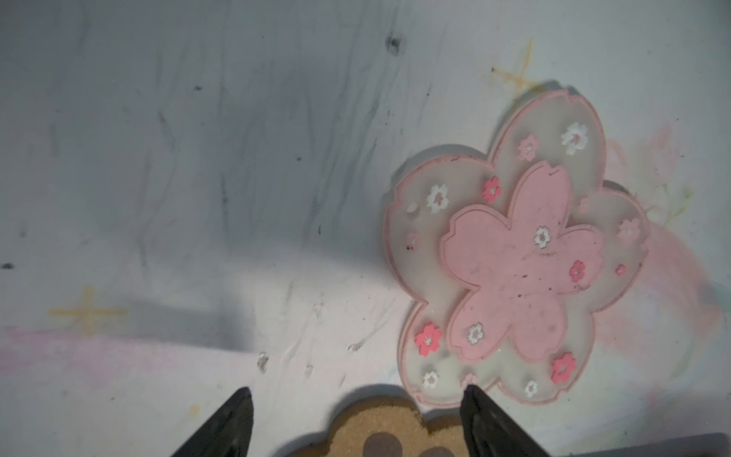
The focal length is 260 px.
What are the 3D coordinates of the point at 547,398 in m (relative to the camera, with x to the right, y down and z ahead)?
(0.120, 0.089, 0.162)

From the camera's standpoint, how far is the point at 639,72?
0.426 ft

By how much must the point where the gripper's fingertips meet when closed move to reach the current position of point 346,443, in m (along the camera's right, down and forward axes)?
(-0.005, 0.042, 0.036)

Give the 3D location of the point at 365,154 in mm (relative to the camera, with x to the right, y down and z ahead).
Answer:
(3, -35, 106)

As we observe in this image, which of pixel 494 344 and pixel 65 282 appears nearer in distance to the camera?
pixel 65 282

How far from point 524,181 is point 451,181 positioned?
0.041 metres

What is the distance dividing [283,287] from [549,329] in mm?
153

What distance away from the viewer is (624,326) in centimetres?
16.6

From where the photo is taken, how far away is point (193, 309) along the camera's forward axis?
0.102m

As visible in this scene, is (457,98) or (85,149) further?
(457,98)

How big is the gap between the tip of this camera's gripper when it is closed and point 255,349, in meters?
0.047

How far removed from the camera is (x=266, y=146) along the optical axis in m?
0.097

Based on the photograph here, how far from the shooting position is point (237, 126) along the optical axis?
9.3 cm

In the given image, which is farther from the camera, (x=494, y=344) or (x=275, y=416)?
(x=494, y=344)

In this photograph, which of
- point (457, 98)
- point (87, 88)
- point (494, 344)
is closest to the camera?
point (87, 88)

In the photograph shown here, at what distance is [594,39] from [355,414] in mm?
202

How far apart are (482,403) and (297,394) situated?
80 millimetres

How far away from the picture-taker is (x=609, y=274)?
15.2 cm

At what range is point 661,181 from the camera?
0.487 feet

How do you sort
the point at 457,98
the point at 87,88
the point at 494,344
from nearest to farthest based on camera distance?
the point at 87,88 → the point at 457,98 → the point at 494,344

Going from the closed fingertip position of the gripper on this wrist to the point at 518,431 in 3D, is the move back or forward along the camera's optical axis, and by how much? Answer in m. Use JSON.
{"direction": "back", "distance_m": 0.025}

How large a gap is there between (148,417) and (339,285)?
0.093m

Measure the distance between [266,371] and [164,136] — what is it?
95 millimetres

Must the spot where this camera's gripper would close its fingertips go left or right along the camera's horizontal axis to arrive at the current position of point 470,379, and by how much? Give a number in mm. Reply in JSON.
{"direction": "right", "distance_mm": 64}

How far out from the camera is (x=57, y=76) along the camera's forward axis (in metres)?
0.079

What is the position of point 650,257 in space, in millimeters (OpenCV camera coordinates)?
(182, 6, 159)

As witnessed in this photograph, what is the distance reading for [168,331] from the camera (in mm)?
101
